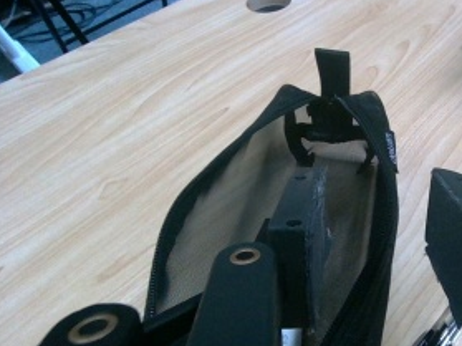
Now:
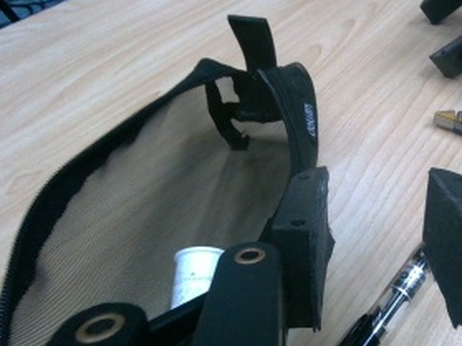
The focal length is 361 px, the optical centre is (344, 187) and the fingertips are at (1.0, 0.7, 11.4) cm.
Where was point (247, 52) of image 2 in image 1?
[325, 79]
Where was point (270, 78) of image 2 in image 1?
[350, 105]
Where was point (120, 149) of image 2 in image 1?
[222, 171]
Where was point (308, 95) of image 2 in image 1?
[383, 122]
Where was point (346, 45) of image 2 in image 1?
[402, 67]
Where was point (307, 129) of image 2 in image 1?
[390, 158]
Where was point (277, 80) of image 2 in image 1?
[356, 107]
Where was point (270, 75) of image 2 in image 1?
[349, 102]
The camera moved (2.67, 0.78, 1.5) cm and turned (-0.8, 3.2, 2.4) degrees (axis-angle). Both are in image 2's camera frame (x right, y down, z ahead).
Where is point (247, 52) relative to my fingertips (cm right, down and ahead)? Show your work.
In image 1: (325, 79)
Lens distortion: small
Without the rotation = (325, 79) rotated by (0.8, -3.2, -2.4) degrees = (300, 74)
Disparity in x = 300 - 247 = 53 px
Pixels from centre = 300 - 344 = -44 px
Depth = (focal length · move right - pixels from centre · move ahead) / disparity = (361 · 2.67 - (-44) · 1.5) / 53 = (963.87 - (-66)) / 53 = 1029.87 / 53 = 19.4 cm
Right of the camera = (x - centre x) · depth / focal length = (247 - 344) · 19.4 / 361 = -5.2 cm
Down from the camera = (y - centre y) · depth / focal length = (52 - 187) · 19.4 / 361 = -7.3 cm
From the fingertips = (right, down, depth) - fingertips = (-5.2, -7.3, 19.4) - (1.0, 0.7, 11.4) = (-6.2, -8.0, 8.0) cm
If I closed now, would that point be between the fingertips? no
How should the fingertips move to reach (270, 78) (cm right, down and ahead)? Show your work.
In image 1: (350, 105)
Lens distortion: small
Without the rotation = (350, 105) rotated by (0.8, -3.2, -2.4) degrees = (326, 100)
Disparity in x = 326 - 270 = 56 px
Pixels from centre = 326 - 344 = -18 px
Depth = (focal length · move right - pixels from centre · move ahead) / disparity = (361 · 2.67 - (-18) · 1.5) / 56 = (963.87 - (-27)) / 56 = 990.87 / 56 = 17.7 cm
Right of the camera = (x - centre x) · depth / focal length = (270 - 344) · 17.7 / 361 = -3.6 cm
Down from the camera = (y - centre y) · depth / focal length = (78 - 187) · 17.7 / 361 = -5.3 cm
From the fingertips = (right, down, depth) - fingertips = (-3.6, -5.3, 17.7) - (1.0, 0.7, 11.4) = (-4.6, -6.0, 6.3) cm
If I closed now, would that point be between the fingertips? no
